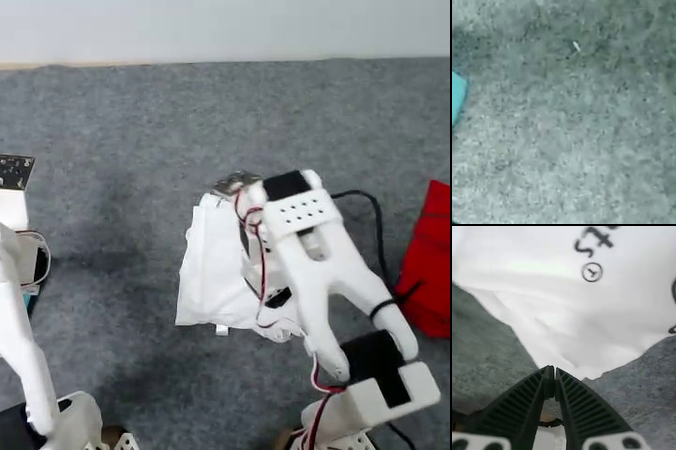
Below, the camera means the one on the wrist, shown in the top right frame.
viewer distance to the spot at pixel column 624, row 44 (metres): 0.177
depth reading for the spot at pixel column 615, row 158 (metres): 0.182
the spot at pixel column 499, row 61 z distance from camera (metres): 0.174
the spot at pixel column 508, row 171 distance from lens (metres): 0.180
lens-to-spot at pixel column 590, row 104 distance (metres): 0.179
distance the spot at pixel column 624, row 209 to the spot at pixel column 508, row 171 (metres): 0.042
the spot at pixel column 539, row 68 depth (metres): 0.176
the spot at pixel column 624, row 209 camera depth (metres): 0.185
